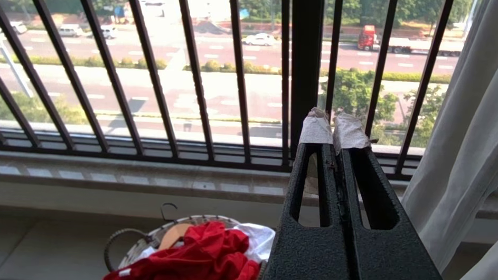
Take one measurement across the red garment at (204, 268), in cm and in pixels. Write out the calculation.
True size: about 27.6 cm
Endpoints: (125, 267), (258, 269)
Apparent size = sqrt((258 - 125)^2 + (269 - 267)^2) = 133 px
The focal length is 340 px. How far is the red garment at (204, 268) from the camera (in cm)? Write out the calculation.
Distance = focal length * true size / apparent size = 340 * 27.6 / 133 = 70.6 cm
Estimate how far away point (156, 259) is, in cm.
70.6
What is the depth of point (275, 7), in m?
0.89
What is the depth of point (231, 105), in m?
1.14
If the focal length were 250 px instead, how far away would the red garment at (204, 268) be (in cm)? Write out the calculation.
Distance = focal length * true size / apparent size = 250 * 27.6 / 133 = 51.9 cm
